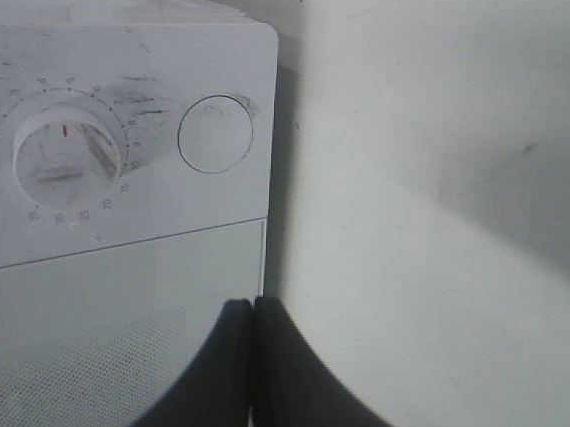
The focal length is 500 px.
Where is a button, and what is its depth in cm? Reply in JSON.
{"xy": [216, 133], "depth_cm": 22.1}
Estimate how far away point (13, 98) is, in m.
0.18
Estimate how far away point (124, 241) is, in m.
0.22
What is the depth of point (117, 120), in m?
0.20
